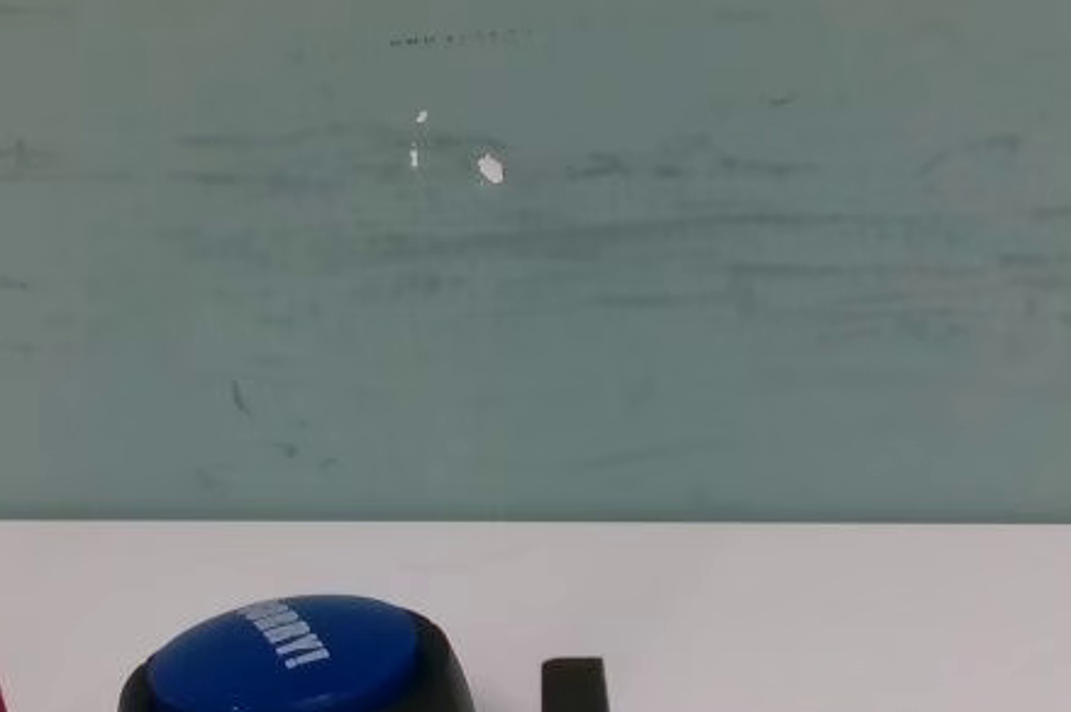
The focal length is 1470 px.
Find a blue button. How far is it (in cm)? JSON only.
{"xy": [298, 664], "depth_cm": 33.7}
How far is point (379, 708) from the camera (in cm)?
33.3
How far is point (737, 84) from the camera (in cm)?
45.5
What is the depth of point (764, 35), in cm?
44.9
